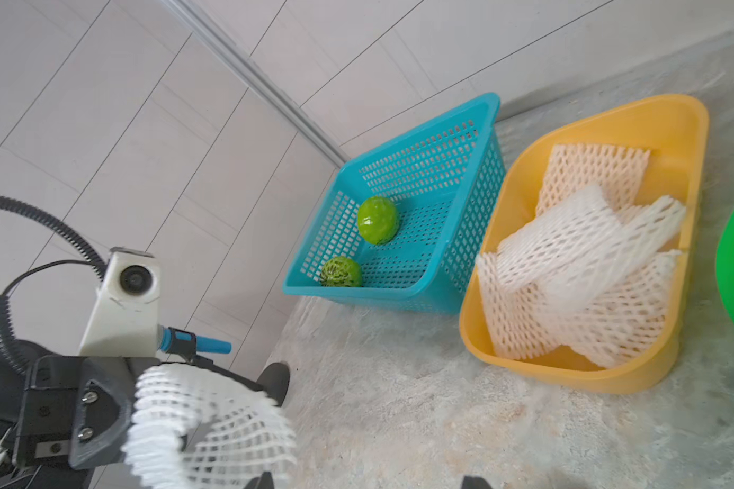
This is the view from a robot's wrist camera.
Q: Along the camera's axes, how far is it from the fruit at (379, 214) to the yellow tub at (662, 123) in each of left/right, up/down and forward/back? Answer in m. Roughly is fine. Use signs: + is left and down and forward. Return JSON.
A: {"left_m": -0.24, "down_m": -0.02, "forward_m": -0.28}
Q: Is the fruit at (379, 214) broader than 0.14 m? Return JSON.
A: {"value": false}
